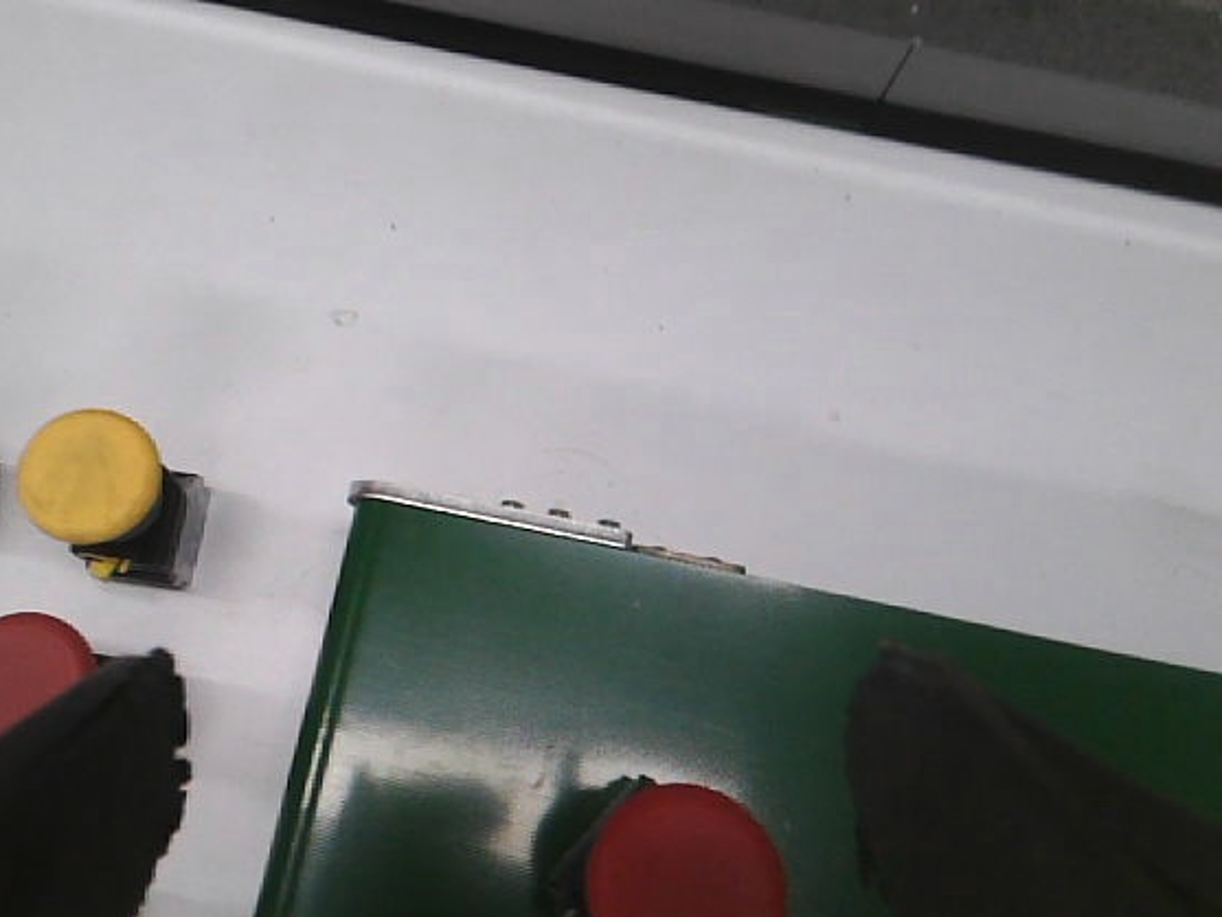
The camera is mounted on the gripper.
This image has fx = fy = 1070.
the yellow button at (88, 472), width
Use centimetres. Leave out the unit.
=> 4
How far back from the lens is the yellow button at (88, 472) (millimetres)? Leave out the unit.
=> 290
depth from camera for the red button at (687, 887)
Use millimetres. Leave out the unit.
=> 208
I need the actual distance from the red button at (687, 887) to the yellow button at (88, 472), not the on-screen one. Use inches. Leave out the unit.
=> 7
